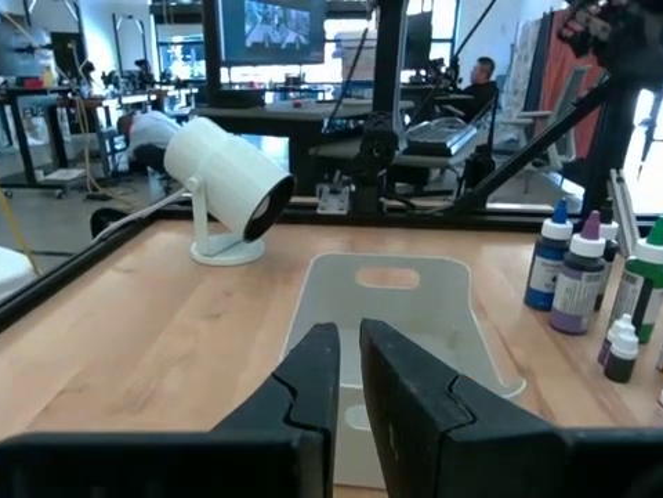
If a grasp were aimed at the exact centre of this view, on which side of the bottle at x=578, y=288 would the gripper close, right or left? Left.
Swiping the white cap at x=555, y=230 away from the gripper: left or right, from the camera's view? Right.
